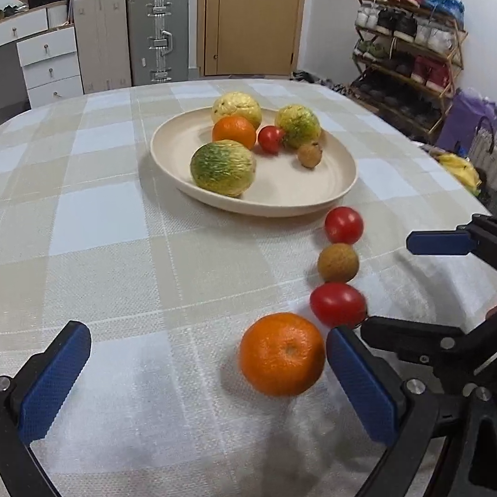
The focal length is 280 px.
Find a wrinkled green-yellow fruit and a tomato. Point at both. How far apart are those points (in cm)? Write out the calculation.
Wrinkled green-yellow fruit: pixel (223, 168), depth: about 19.4 cm
Tomato: pixel (335, 305), depth: about 13.9 cm
Difference in the image plane: about 10.4 cm
Depth difference = 19.4 - 13.9 = 5.5 cm
Distance = sqrt(difference in the image plane^2 + depth difference^2) = sqrt(10.4^2 + 5.5^2) = 11.8 cm
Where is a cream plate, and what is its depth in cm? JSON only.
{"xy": [284, 189], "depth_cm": 23.9}
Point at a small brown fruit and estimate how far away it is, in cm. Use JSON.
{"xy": [338, 263], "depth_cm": 15.9}
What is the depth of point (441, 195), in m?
0.263
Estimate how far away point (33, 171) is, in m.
0.262
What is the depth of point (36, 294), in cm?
16.1
